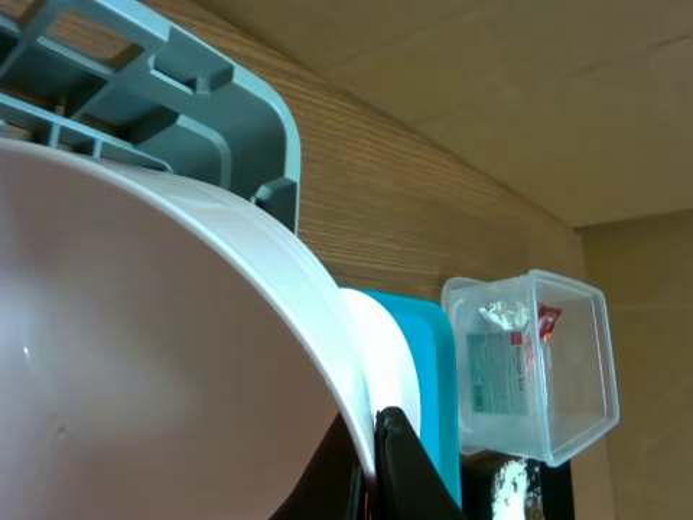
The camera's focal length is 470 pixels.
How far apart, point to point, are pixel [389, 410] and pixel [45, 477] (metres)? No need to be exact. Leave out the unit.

0.09

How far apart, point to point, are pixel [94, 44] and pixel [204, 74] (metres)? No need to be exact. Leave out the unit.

0.10

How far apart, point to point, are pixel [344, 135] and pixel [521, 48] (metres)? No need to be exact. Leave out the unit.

0.16

